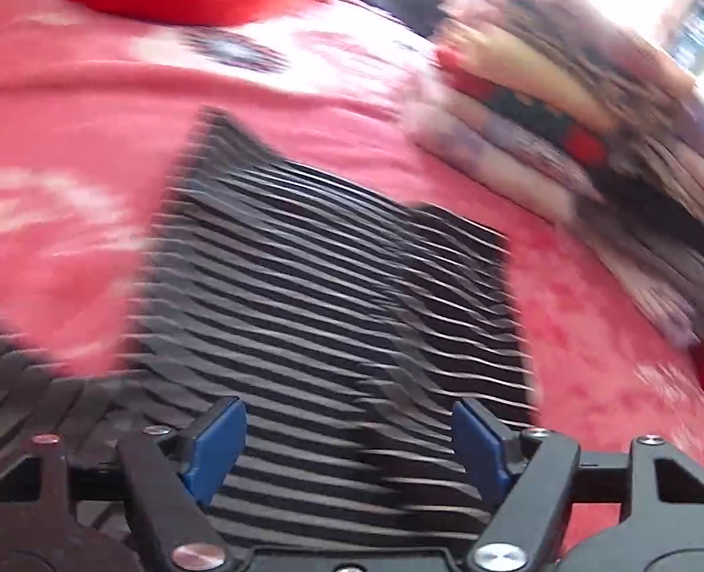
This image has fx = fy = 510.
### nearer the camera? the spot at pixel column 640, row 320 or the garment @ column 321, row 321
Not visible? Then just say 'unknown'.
The garment @ column 321, row 321

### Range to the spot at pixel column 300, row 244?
0.292 metres

